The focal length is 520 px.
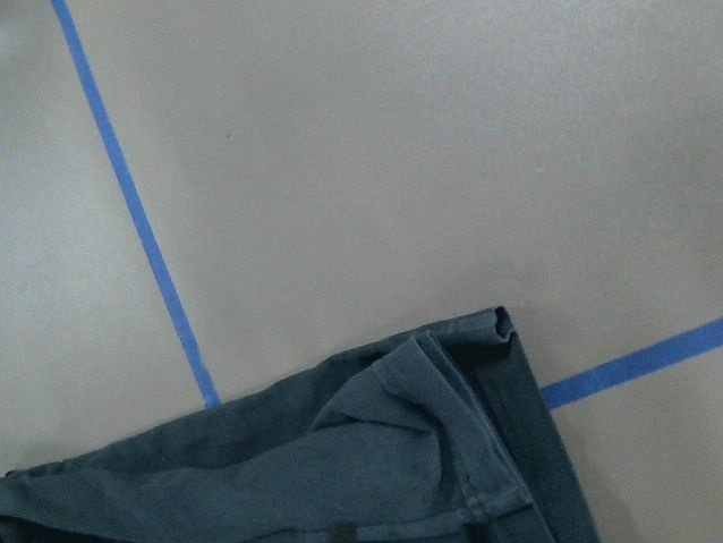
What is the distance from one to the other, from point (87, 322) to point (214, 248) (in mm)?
103

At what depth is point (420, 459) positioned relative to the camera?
0.21m

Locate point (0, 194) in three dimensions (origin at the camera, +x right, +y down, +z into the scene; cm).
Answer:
(-24.1, -5.1, 34.9)

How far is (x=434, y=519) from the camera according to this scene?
0.22 m

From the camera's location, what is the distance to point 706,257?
203 mm

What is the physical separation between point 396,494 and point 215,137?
7.99 inches

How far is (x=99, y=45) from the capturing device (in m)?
0.32

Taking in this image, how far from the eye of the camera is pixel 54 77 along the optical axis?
13.04 inches

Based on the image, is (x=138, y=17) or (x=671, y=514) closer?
(x=671, y=514)

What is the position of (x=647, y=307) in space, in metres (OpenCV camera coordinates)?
(0.115, 0.015, 0.210)

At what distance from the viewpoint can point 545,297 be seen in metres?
0.23

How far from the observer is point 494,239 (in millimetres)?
232

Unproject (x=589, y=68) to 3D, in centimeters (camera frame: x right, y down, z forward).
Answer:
(9.6, -8.5, 21.9)

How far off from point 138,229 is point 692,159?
0.28 m

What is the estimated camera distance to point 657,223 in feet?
0.69

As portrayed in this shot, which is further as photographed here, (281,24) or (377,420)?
(281,24)

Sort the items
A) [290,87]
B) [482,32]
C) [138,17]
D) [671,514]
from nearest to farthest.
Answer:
[671,514] → [482,32] → [290,87] → [138,17]

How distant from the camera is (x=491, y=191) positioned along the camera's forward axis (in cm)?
23.3

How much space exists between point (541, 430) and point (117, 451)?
0.23 metres

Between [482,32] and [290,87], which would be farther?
[290,87]

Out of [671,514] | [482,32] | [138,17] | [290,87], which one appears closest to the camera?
[671,514]

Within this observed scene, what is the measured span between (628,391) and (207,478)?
19.2cm

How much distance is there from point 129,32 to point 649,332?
31.9cm
